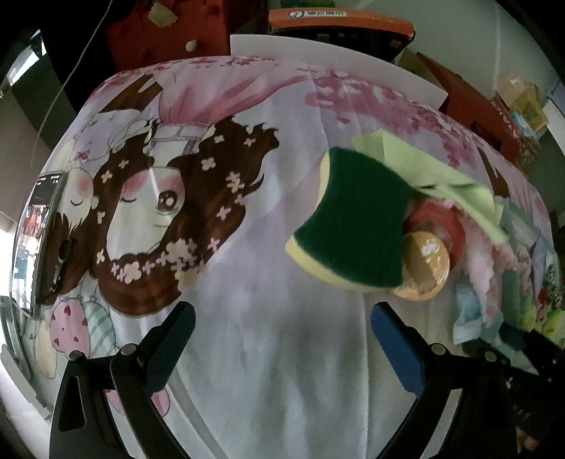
Pixel 272,364 is how far from the camera? Answer in inches. Number only.
=> 4.8
Pixel 165,404 is how far from the camera? Answer in inches. Number only.
=> 4.1
Pixel 165,359 is how far from the camera? Answer in inches. Number only.
=> 2.8
